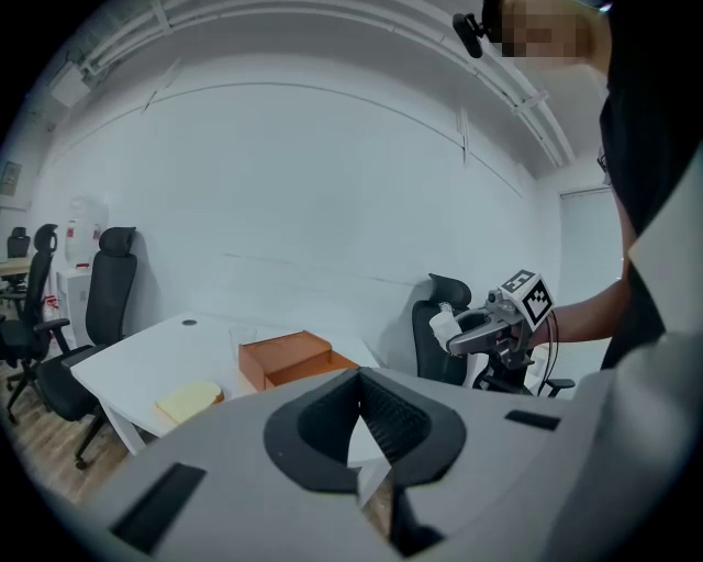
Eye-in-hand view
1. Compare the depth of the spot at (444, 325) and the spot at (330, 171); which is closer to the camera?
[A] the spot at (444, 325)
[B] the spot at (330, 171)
A
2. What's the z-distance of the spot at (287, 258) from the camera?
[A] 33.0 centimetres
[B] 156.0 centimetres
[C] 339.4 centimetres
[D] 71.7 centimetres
D
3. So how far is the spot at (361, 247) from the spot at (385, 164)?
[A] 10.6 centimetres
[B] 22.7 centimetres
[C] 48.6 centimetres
C
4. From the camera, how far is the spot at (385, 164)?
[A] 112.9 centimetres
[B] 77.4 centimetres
B
